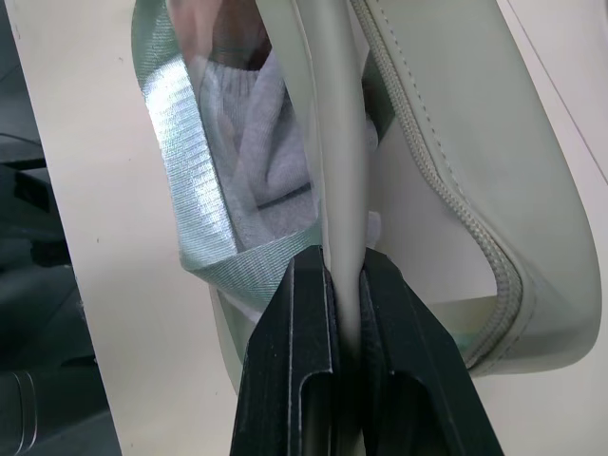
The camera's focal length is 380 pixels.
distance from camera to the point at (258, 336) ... 63 millimeters
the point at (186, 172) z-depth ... 136 millimeters
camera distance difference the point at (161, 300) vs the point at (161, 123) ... 58 millimeters
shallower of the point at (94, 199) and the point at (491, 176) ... the point at (491, 176)
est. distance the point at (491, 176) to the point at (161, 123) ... 117 millimeters
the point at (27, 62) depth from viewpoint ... 227 millimeters
